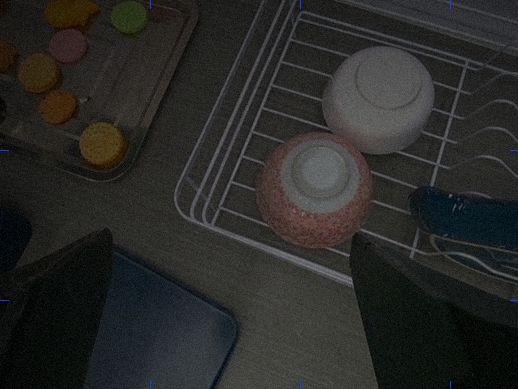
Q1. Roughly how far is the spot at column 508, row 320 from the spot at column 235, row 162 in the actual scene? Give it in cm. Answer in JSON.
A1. {"result_cm": 37.4}

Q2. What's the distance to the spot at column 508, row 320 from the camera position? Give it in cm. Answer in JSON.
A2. {"result_cm": 7.3}

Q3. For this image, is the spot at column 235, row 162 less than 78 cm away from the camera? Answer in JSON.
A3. {"result": true}

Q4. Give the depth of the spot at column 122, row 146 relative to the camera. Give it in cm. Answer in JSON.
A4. {"result_cm": 44.2}

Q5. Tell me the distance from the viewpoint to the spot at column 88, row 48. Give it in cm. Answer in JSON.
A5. {"result_cm": 48.3}

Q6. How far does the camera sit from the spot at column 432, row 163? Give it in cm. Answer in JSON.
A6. {"result_cm": 43.5}

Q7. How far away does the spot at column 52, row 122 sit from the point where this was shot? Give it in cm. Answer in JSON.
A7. {"result_cm": 44.9}

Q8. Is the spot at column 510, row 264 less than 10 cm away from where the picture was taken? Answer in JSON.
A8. {"result": false}

